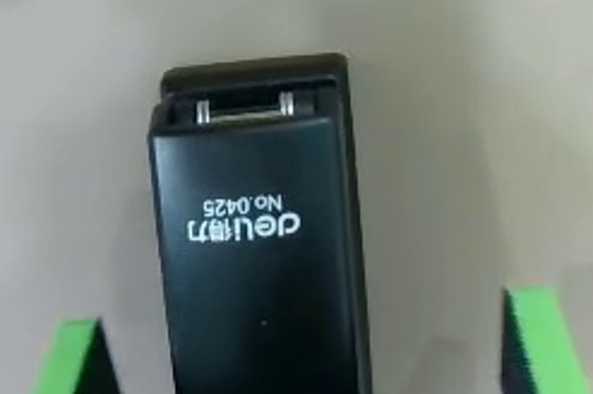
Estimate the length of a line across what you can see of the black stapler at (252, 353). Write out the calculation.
Real size ≈ 3.0 cm
Edge pixels: (171, 360), (369, 344)
Size in pixels = √((369 - 171)² + (360 - 344)²) = 199 px
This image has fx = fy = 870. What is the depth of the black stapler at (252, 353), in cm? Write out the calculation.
Depth = focal length × real size / size in pixels = 870 × 3.0 / 199 = 13.1 cm
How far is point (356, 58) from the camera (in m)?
0.153
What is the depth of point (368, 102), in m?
0.155
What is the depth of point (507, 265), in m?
0.161
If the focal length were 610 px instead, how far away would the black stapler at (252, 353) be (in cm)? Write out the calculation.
Depth = focal length × real size / size in pixels = 610 × 3.0 / 199 = 9.2 cm
